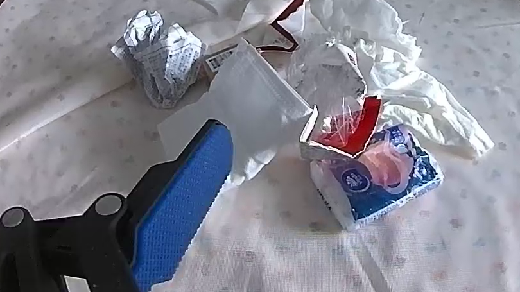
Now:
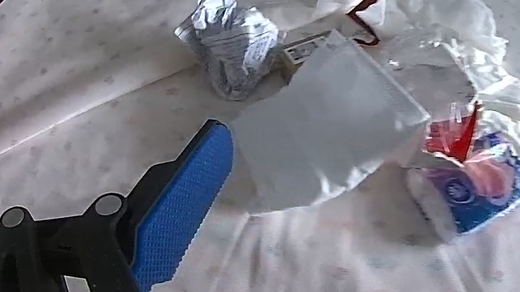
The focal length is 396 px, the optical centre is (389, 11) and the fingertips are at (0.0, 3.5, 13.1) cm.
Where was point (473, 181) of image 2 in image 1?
[370, 171]
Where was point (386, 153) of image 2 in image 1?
[277, 145]
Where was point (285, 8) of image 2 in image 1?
[213, 22]
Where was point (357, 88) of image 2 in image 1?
[254, 88]
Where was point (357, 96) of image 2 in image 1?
[253, 96]
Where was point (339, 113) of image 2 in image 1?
[239, 112]
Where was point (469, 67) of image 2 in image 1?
[375, 64]
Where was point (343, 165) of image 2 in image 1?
[242, 158]
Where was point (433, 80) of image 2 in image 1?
[334, 79]
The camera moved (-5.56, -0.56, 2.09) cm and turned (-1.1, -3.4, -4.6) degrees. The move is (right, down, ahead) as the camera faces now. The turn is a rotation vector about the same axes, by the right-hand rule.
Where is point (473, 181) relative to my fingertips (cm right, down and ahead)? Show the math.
Match in image 1: (370, 171)
Lens distortion: too large to triangulate
Depth by eye ≈ 21.5 cm
Right of the camera ≈ 5.0 cm
Down from the camera ≈ 10.1 cm
From the fingertips = (right, down, depth) - fingertips = (5.0, 10.1, 21.5) - (0.0, 3.5, 13.1) = (5.0, 6.6, 8.4) cm
Between the fingers? no
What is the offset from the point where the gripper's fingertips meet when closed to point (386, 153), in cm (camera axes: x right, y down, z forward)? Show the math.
Match in image 1: (277, 145)
Lens distortion: too large to triangulate
Depth by eye ≈ 19.1 cm
Right of the camera ≈ -0.1 cm
Down from the camera ≈ 7.2 cm
From the fingertips = (right, down, depth) - fingertips = (-0.1, 7.2, 19.1) - (0.0, 3.5, 13.1) = (-0.1, 3.7, 6.0) cm
Between the fingers? no
